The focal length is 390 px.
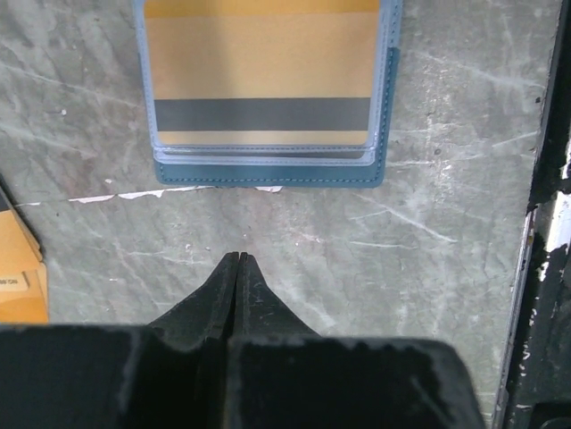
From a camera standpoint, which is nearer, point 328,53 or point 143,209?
point 328,53

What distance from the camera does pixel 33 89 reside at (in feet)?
0.54

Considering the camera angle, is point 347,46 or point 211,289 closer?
point 211,289

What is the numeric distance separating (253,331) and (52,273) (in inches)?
7.20

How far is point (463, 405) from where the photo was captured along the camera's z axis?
31mm

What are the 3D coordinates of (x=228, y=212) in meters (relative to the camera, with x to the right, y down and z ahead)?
(-0.028, -0.001, 0.188)

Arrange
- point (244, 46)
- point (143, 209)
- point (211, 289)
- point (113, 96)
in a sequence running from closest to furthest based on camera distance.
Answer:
1. point (211, 289)
2. point (244, 46)
3. point (113, 96)
4. point (143, 209)

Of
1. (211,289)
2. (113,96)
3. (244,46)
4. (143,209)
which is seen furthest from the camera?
(143,209)

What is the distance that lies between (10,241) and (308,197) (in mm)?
160

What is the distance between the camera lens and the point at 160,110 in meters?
0.16

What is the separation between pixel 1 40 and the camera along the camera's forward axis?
15.6cm

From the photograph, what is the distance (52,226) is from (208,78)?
4.73 inches

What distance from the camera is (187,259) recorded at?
7.89 inches

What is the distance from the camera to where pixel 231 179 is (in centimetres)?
17.2

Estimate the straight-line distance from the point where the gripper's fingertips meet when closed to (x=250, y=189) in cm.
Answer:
4.5

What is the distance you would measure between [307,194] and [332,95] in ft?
0.16

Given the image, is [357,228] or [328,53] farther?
[357,228]

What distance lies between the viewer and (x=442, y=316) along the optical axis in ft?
0.69

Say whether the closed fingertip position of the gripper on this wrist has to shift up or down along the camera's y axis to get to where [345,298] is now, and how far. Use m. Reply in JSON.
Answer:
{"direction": "down", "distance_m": 0.026}

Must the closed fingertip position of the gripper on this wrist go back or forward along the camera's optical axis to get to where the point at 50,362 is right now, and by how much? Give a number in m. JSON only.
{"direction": "back", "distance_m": 0.118}

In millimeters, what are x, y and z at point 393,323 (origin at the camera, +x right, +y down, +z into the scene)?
(58, 59, 213)

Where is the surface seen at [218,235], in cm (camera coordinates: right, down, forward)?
(-3.4, 1.1, 19.3)

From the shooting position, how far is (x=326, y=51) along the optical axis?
0.14m

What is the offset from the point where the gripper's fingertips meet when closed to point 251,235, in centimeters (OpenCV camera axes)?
(0.0, -0.8, 4.4)

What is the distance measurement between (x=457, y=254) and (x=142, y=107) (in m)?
0.16

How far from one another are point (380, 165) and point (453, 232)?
0.05 meters

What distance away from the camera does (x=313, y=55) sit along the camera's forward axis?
14.5 centimetres
